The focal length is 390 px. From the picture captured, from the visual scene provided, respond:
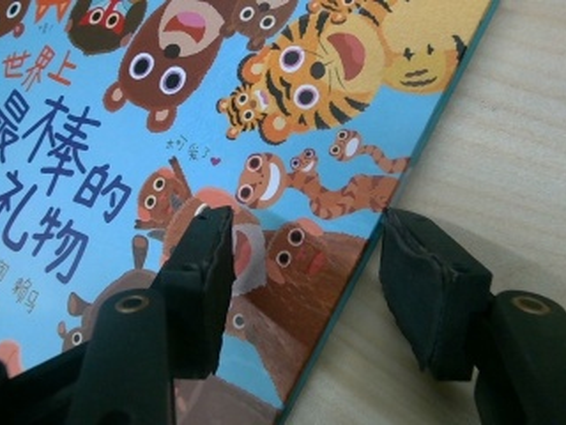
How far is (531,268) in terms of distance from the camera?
3.92 inches

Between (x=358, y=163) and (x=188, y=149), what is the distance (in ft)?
0.191

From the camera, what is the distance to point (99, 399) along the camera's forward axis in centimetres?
4.8

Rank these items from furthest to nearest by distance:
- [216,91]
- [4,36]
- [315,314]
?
[4,36], [216,91], [315,314]

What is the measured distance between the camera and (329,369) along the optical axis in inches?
4.36

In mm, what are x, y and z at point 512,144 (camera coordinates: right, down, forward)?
(63, -19, 107)

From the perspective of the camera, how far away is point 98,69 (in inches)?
6.08

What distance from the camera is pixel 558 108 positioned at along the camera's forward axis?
0.105 metres

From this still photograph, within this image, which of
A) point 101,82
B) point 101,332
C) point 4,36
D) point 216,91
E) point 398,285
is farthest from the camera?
point 4,36

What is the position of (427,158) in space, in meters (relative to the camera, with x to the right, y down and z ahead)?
(0.043, -0.016, 0.114)

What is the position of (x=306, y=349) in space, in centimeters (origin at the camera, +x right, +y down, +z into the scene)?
(0.6, 3.7, 10.4)

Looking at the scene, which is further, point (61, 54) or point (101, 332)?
point (61, 54)

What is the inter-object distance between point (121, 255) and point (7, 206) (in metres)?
0.066

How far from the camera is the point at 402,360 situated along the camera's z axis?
105mm

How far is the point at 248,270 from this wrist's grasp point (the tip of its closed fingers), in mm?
20

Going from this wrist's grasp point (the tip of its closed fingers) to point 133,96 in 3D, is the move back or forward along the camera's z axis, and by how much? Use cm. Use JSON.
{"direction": "forward", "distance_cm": 3.2}

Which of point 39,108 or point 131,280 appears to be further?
point 39,108

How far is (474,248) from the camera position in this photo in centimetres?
10.5

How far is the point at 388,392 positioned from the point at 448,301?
5.0 cm

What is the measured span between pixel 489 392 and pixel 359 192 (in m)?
0.057

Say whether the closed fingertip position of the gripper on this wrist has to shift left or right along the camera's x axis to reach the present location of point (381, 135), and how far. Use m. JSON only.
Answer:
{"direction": "right", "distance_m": 0.021}

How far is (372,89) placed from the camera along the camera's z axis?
11.3cm

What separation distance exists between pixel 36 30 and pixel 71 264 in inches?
4.58

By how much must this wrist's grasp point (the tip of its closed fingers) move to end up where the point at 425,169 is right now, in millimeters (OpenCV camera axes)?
(35, -19, 1)

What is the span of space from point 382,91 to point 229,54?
0.185 ft

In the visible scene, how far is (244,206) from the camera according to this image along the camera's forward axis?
0.391 feet
